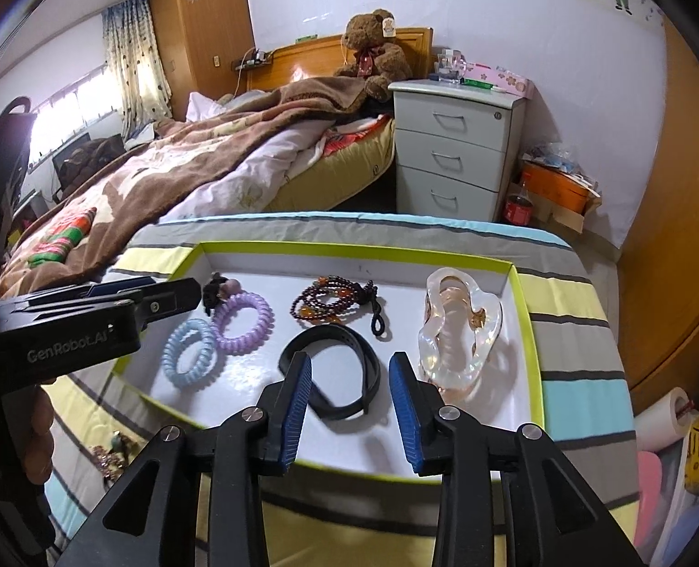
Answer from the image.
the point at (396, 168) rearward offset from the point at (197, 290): 81.7 centimeters
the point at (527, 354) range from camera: 14.0 centimeters
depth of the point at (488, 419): 13.9 centimeters
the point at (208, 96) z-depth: 148.5 centimeters
